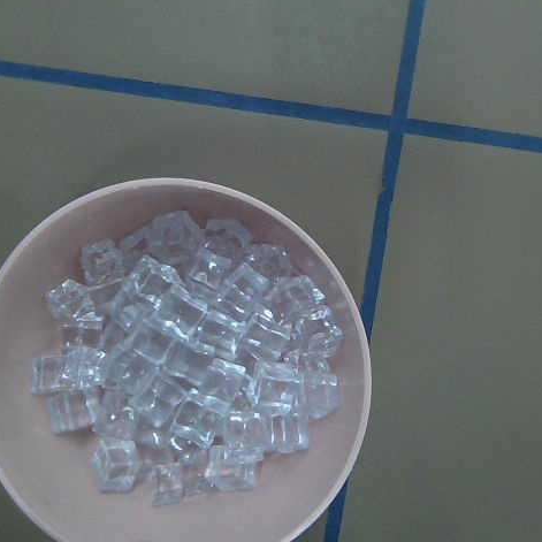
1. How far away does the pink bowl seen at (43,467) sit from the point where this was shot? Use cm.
I'd say 29.5 cm.
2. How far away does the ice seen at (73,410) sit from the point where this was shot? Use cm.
I'd say 31.2 cm.
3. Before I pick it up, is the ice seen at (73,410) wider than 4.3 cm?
no
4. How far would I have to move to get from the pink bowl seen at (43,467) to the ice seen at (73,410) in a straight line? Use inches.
Somewhere around 1.3 in.
